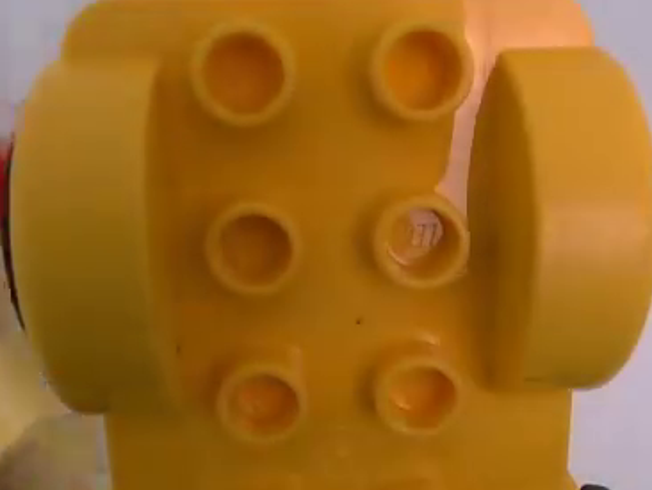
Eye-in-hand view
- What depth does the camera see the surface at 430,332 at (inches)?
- ~2.9in
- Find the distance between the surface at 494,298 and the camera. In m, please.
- ~0.073m
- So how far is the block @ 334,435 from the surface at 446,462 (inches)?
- ~0.5in
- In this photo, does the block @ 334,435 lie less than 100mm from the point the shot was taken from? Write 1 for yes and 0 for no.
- 1
